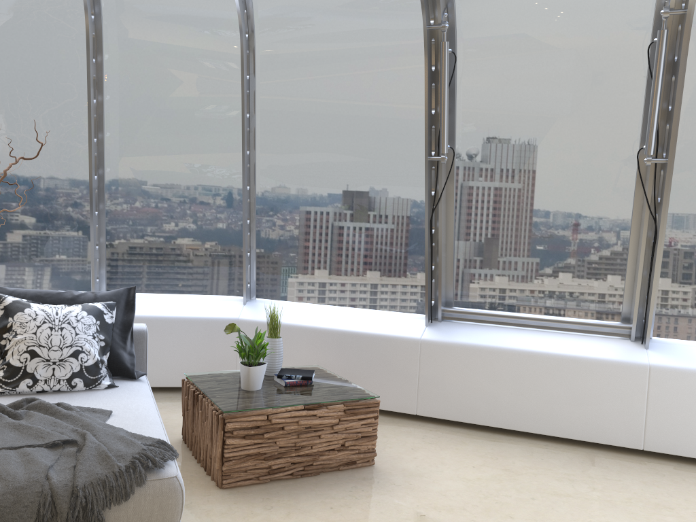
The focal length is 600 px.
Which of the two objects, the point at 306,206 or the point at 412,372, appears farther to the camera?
the point at 306,206

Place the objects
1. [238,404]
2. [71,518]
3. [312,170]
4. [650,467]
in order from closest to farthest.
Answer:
1. [71,518]
2. [238,404]
3. [650,467]
4. [312,170]

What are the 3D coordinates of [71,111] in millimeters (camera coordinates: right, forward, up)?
(-2161, 4715, 1167)

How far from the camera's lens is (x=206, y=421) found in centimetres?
340

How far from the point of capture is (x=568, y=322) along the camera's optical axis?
4.44m

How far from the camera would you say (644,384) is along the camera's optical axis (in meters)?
3.99

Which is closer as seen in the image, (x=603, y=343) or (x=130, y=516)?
(x=130, y=516)

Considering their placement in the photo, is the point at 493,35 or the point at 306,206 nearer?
the point at 493,35

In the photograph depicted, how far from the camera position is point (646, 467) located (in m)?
3.84

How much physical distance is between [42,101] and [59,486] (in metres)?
3.50

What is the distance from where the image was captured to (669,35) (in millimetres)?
3621

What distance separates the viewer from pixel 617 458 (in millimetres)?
3970

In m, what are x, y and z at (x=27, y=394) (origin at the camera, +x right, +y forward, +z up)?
(-1.67, 3.14, -0.69)

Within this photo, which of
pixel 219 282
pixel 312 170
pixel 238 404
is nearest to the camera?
pixel 238 404

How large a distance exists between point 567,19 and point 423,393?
2.77 metres

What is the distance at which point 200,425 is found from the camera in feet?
11.5

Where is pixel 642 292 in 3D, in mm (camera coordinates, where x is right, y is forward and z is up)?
(2113, 4322, -227)

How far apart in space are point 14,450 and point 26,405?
527 millimetres

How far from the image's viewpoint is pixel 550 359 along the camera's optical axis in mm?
4178

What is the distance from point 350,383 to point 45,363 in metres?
1.77

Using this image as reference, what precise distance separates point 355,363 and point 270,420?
1.47 meters

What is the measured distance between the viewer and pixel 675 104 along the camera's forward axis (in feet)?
12.0

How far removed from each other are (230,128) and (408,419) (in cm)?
274
